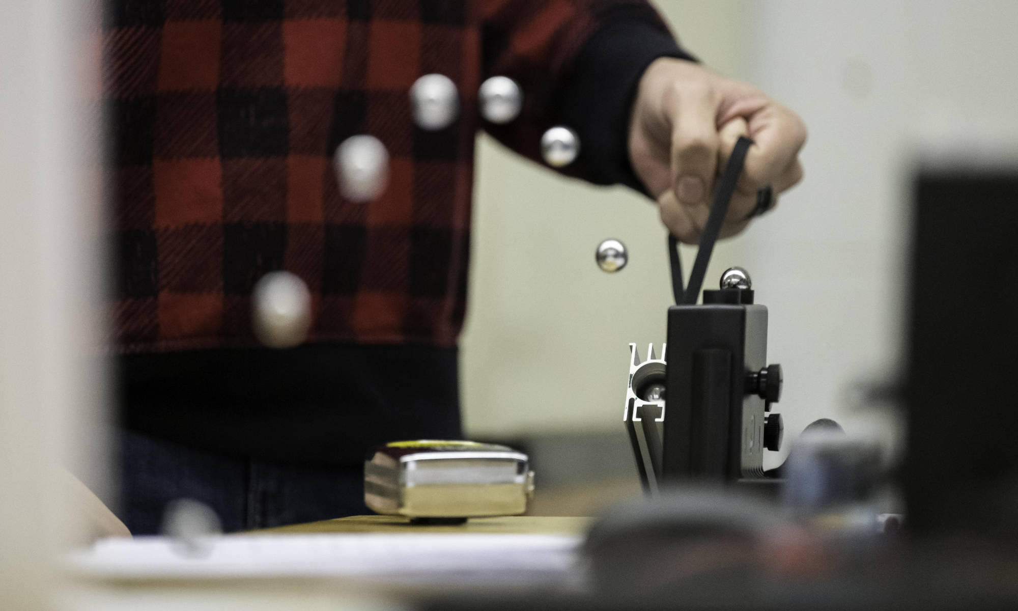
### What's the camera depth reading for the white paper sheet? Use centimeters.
It's 66.5 centimetres away.

